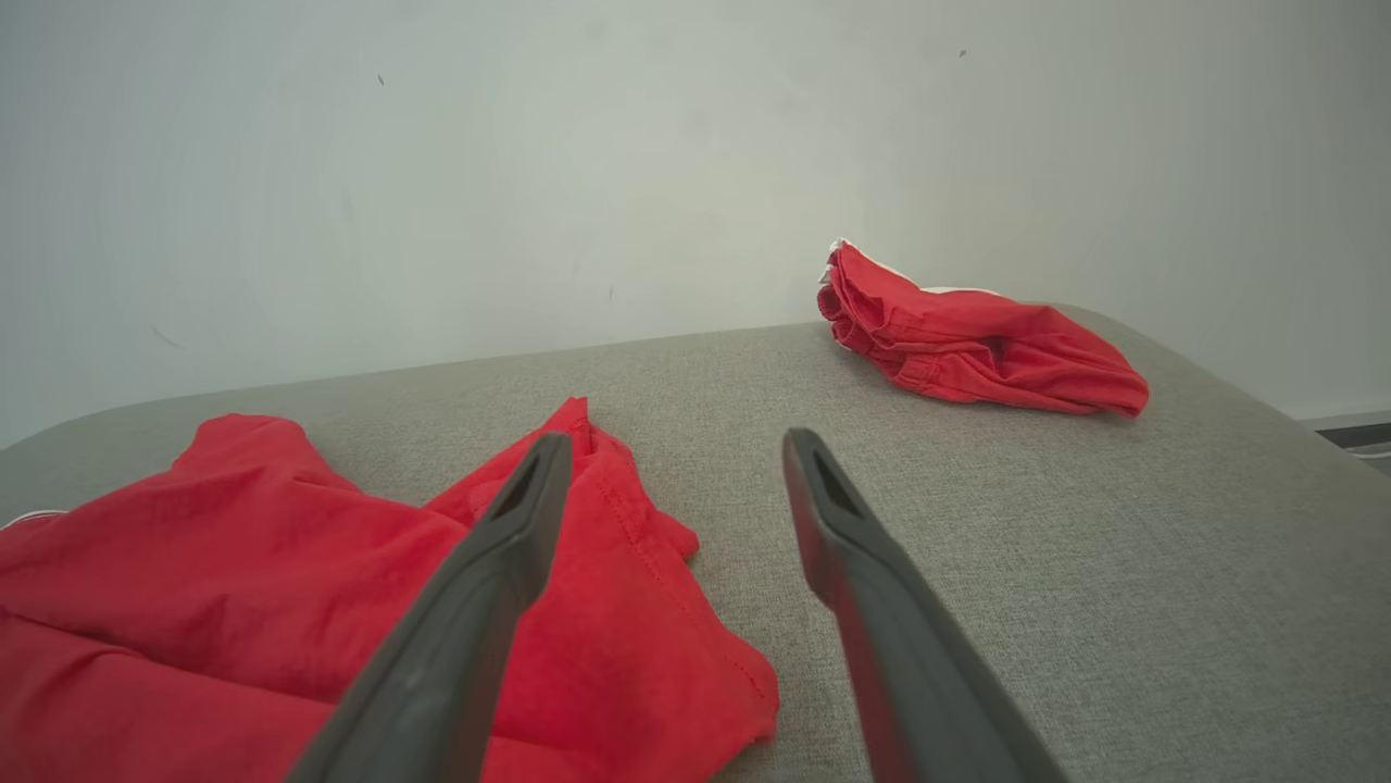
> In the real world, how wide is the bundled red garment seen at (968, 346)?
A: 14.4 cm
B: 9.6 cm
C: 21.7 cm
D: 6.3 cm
D
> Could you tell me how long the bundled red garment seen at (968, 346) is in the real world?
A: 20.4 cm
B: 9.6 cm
A
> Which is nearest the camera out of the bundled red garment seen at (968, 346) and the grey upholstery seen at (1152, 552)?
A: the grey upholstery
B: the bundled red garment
A
